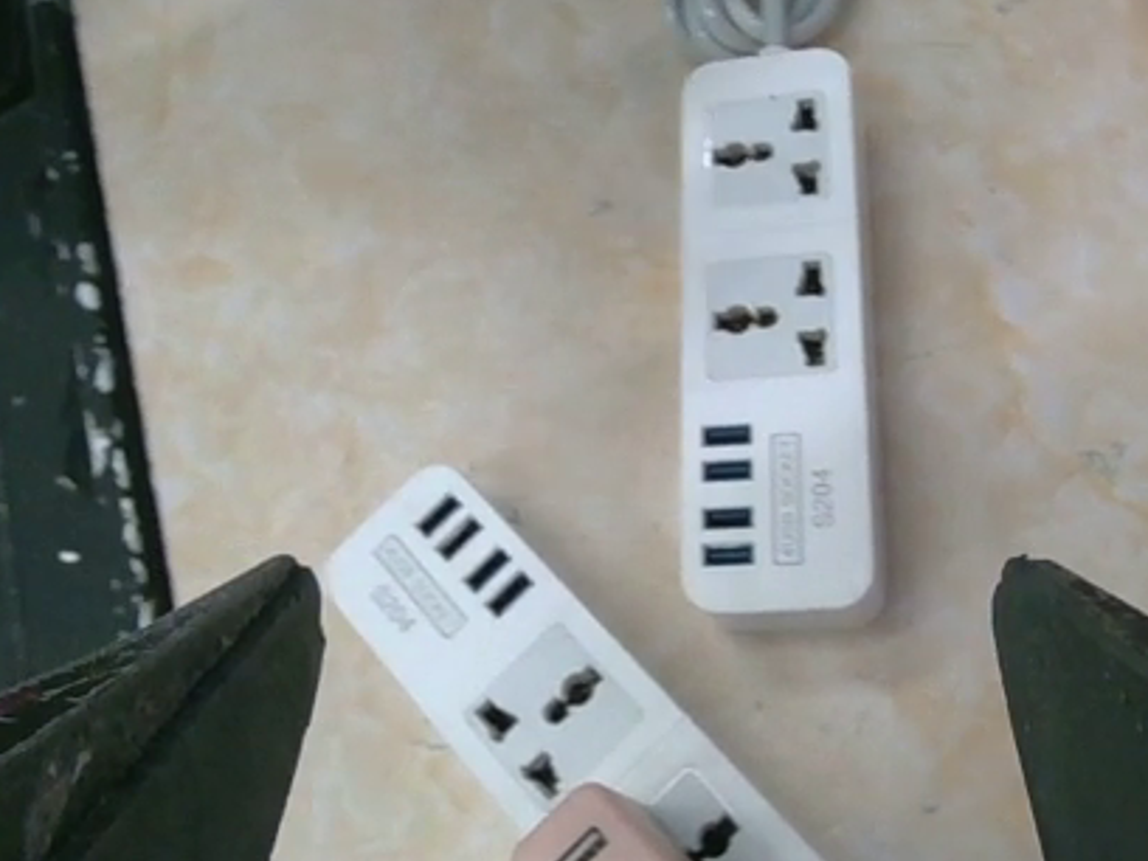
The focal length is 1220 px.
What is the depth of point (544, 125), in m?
0.406
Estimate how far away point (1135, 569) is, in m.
0.313
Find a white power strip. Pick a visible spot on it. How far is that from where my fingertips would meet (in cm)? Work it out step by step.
Where the fingertips would meet: at (663, 587), depth ≈ 14.9 cm
White power strip: at (772, 257), depth ≈ 32.6 cm
Ahead = object depth - fingertip depth = 32.6 - 14.9 = 17.7 cm
Right of the fingertips ≈ 2.4 cm
Down from the fingertips ≈ -6.4 cm
Distance = √(ahead² + right² + down²) = √(17.7² + 2.4² + (-6.4)²) = 19.0 cm
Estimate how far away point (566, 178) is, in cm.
39.5
